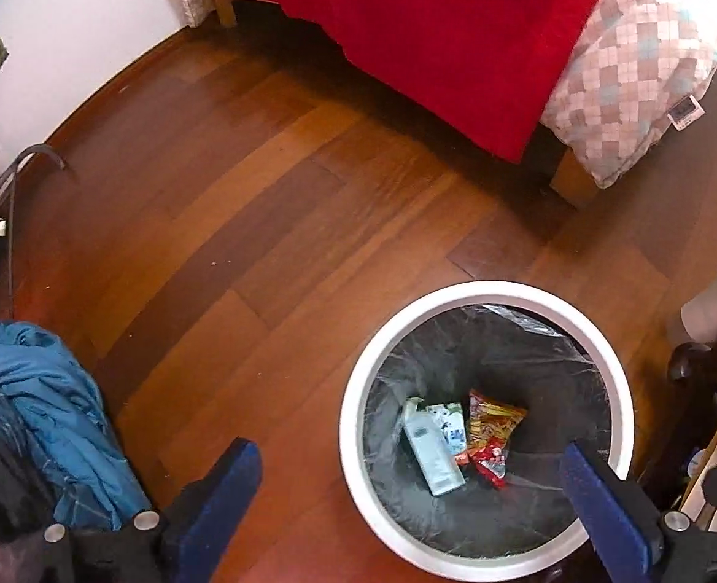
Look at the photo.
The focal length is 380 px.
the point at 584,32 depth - 33.7 centimetres
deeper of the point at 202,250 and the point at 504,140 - the point at 202,250
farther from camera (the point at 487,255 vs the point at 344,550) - the point at 487,255
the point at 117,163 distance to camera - 83.2 centimetres
